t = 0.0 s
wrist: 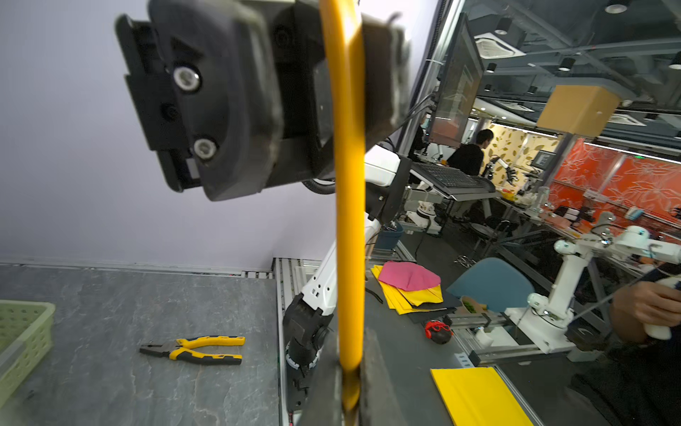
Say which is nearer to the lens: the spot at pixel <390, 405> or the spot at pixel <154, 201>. The spot at pixel <390, 405>.
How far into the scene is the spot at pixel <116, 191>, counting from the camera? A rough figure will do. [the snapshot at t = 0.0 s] Around 543 millimeters.
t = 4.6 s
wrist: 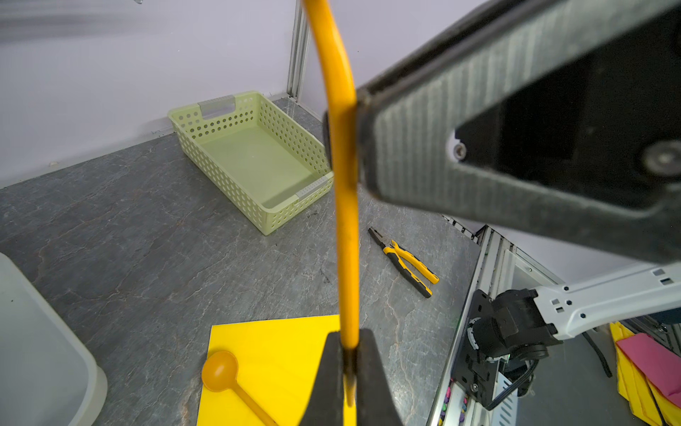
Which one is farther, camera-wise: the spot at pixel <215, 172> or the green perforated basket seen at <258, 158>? The green perforated basket seen at <258, 158>.
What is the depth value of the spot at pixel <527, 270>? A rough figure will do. Around 615 millimeters.
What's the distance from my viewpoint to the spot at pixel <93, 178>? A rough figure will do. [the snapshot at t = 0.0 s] Around 523 millimeters.
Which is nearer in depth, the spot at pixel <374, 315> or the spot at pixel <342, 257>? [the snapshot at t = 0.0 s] The spot at pixel <342, 257>.
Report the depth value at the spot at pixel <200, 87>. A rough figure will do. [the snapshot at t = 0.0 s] Around 80 millimeters.
